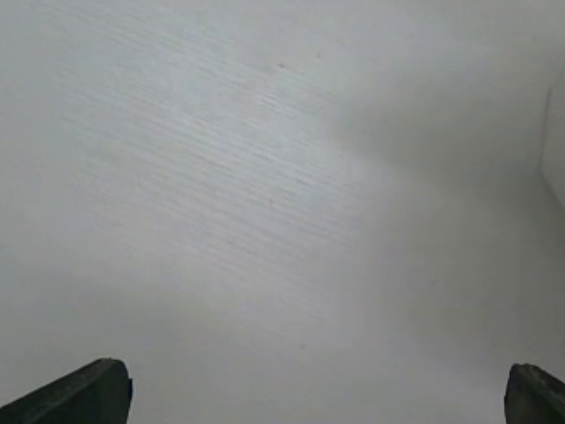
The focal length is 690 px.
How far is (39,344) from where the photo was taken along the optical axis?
0.40 m

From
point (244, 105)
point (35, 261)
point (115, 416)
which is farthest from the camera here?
point (244, 105)

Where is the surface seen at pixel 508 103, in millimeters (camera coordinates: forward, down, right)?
(476, -75, 157)

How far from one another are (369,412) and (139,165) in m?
0.21

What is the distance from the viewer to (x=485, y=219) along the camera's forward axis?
465 millimetres

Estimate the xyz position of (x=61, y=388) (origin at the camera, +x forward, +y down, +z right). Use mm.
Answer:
(124, 32, -40)

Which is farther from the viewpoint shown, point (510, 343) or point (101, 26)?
point (510, 343)

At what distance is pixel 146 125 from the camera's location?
0.42 meters

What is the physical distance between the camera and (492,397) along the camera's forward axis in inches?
17.94

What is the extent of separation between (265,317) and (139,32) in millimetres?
187

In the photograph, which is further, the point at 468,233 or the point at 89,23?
the point at 468,233

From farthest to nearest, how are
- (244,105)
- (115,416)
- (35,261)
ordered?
(244,105)
(35,261)
(115,416)

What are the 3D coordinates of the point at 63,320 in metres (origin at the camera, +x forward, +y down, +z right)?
(0.404, 0.064, -0.127)

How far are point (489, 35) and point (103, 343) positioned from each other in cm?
32.6

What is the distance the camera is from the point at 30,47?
0.41 m

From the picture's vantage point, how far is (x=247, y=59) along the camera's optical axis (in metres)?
0.44

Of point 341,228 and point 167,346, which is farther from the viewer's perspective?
point 341,228

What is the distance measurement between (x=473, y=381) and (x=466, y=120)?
17.9 cm

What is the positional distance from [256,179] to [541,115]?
21.0cm

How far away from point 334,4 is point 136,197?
0.18 meters

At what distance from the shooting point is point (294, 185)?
44.0 cm

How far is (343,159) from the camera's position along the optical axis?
448 millimetres

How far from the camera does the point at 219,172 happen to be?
1.413 ft
